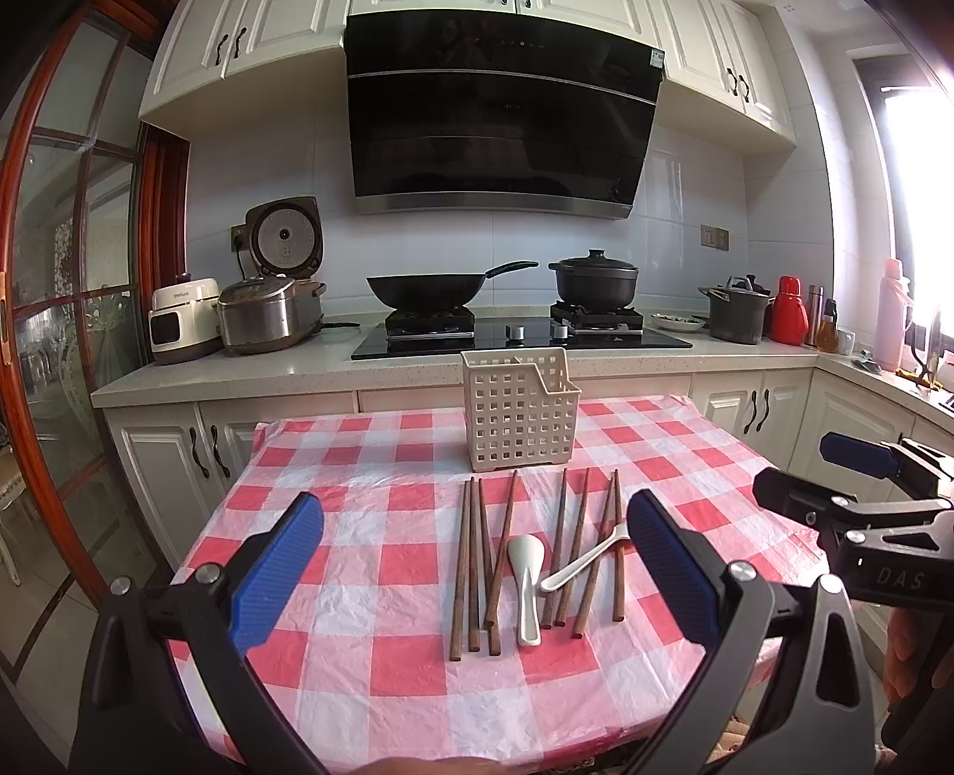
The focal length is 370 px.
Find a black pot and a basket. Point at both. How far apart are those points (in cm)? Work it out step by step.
Black pot: at (601, 284), depth: about 87.3 cm
Basket: at (522, 399), depth: about 45.9 cm
Gap across the image: about 38.8 cm
Depth gap = 87.3 - 45.9 = 41.4 cm
Distance = sqrt(gap across the image^2 + depth gap^2) = sqrt(38.8^2 + 41.4^2) = 56.7 cm
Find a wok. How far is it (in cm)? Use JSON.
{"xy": [418, 294], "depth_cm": 83.1}
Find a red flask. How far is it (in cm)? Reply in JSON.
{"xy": [786, 300], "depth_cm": 90.0}
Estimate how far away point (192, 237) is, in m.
0.995
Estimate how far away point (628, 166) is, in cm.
95.2
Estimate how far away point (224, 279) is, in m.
1.075
